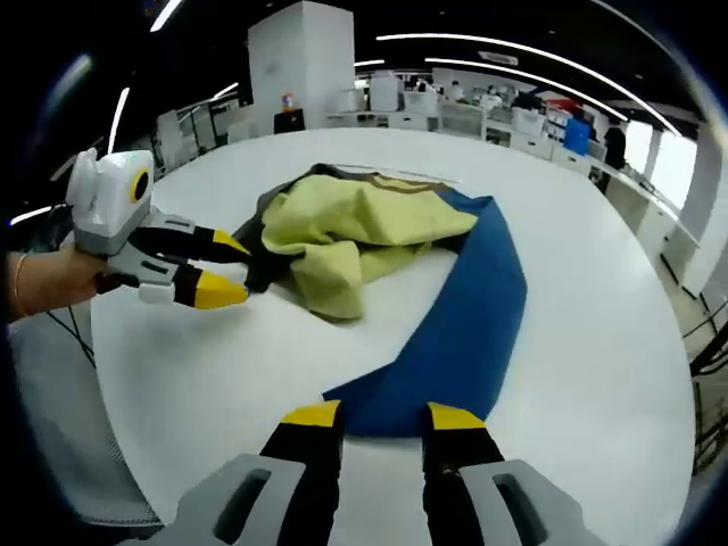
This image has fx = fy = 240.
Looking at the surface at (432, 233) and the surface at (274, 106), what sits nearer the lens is the surface at (432, 233).
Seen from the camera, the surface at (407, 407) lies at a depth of 5 in.
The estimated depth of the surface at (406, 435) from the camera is 5 in.
